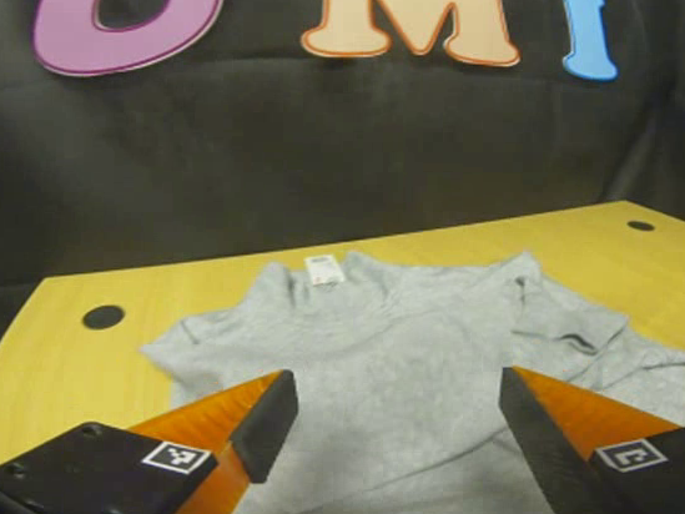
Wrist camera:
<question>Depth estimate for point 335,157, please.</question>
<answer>0.521 meters.</answer>
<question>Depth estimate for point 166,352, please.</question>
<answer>0.326 meters.</answer>
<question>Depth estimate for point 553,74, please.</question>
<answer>0.530 meters.</answer>
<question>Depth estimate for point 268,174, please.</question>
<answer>0.503 meters.</answer>
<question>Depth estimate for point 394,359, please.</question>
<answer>0.313 meters.</answer>
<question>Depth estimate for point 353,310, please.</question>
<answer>0.393 meters.</answer>
